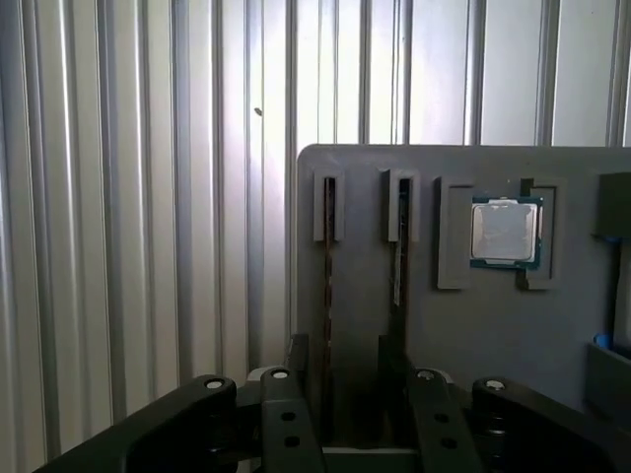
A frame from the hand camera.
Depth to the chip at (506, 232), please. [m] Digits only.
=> 0.199
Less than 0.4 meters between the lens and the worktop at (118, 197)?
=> Yes.
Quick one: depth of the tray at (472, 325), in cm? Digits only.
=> 21.2
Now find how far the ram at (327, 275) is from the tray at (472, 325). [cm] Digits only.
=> 8.5
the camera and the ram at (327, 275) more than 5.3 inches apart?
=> Yes.
